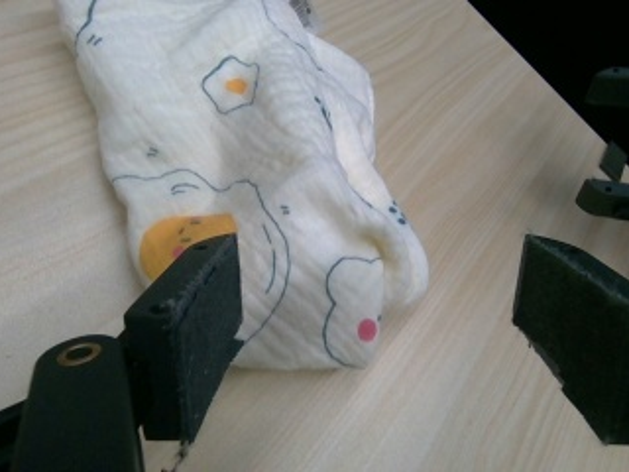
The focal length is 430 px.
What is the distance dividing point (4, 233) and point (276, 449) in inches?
4.78

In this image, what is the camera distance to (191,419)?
73 millimetres

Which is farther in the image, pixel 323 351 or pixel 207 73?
pixel 207 73

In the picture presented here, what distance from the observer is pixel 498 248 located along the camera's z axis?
24.9 cm

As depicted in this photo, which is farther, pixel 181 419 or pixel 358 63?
pixel 358 63

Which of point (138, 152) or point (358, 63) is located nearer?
point (138, 152)

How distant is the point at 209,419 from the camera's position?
15.2 centimetres

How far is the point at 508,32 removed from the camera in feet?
1.322

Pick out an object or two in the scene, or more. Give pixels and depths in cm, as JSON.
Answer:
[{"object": "cloth", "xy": [250, 138], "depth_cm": 16.8}]

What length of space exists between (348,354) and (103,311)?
0.088m

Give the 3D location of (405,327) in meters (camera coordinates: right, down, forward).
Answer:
(0.043, 0.043, 0.200)

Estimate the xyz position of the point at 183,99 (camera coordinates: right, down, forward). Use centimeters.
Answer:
(-5.3, -5.5, 17.6)

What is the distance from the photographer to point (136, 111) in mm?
166

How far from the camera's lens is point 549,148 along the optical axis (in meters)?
0.324

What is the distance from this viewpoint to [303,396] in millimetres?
168

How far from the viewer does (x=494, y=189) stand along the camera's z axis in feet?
0.896

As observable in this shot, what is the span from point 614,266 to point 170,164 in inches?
11.78
